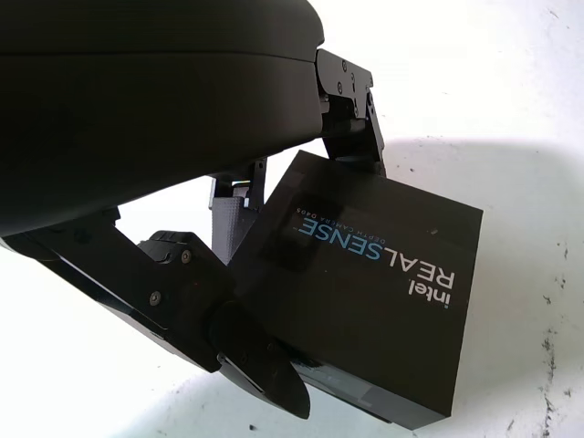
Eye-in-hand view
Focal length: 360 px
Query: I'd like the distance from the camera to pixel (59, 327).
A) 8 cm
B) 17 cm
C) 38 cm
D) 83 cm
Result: B
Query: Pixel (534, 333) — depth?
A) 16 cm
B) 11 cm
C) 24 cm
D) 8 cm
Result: C
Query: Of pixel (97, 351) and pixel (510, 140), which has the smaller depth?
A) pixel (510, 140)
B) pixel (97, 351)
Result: B
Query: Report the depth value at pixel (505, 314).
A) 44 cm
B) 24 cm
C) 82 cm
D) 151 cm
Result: B
